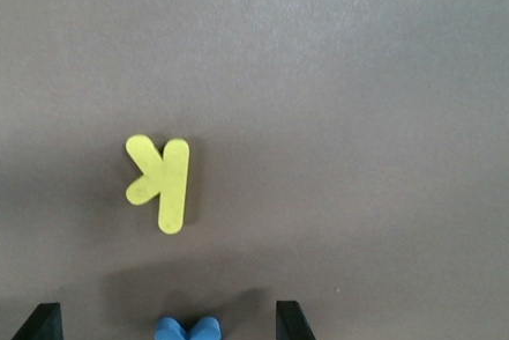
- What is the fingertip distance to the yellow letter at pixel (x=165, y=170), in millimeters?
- 55 millimeters
